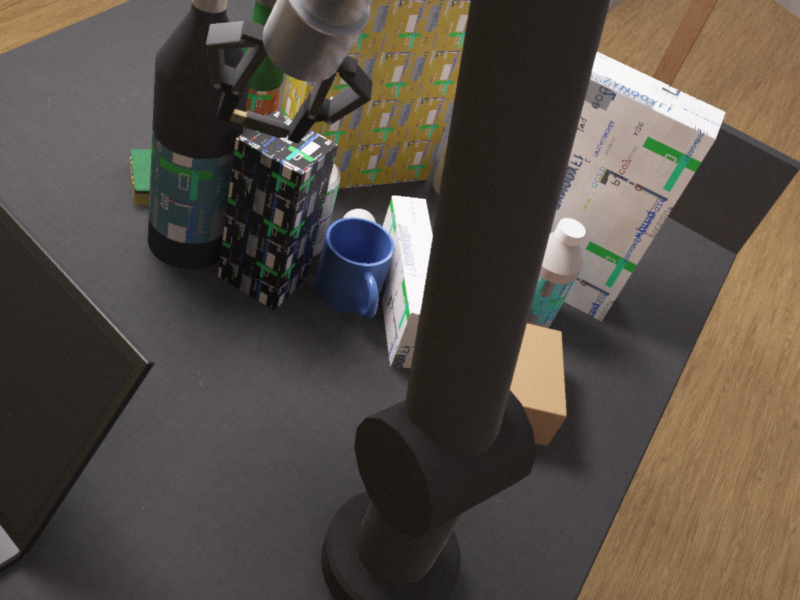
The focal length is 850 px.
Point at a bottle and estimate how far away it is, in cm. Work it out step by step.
Location: (190, 145)
Edge pixels: (152, 132), (238, 136)
Span in pixels = sqrt((238 - 152)^2 + (136 - 132)^2) = 86 px
True span: about 8.3 cm
Depth = focal length * true span / span in pixels = 850 * 8.3 / 86 = 82.0 cm
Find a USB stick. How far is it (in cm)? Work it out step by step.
Location: (261, 123)
Edge pixels: (233, 114), (289, 132)
Span in pixels = sqrt((289 - 233)^2 + (132 - 114)^2) = 59 px
True span: about 4.8 cm
Depth = focal length * true span / span in pixels = 850 * 4.8 / 59 = 69.2 cm
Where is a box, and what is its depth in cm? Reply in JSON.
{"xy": [405, 275], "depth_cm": 88.5}
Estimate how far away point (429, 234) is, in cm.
93.9
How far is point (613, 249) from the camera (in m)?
0.97
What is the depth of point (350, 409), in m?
0.86
